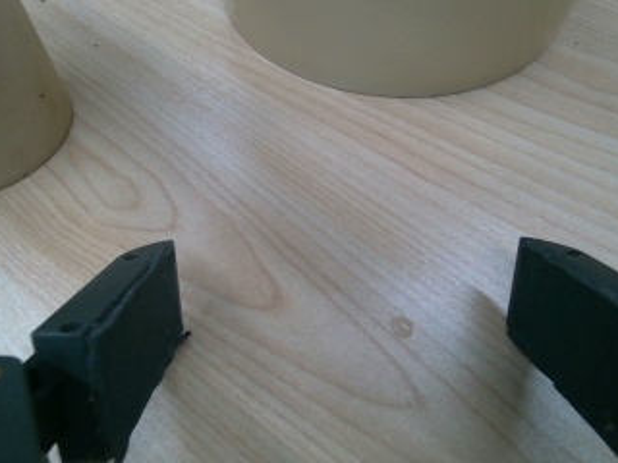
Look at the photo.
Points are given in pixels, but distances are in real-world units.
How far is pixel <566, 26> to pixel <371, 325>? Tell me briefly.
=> 141 mm or so.
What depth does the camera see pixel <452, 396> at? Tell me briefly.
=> Looks like 94 mm.
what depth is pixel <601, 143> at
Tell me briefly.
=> Around 129 mm.
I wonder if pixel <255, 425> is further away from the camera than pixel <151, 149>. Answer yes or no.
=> no
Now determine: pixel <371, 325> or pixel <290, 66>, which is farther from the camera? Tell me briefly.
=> Pixel <290, 66> is further.
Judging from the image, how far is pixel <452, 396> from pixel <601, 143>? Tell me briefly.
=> Somewhere around 94 mm.
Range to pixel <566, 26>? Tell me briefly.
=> Around 157 mm.
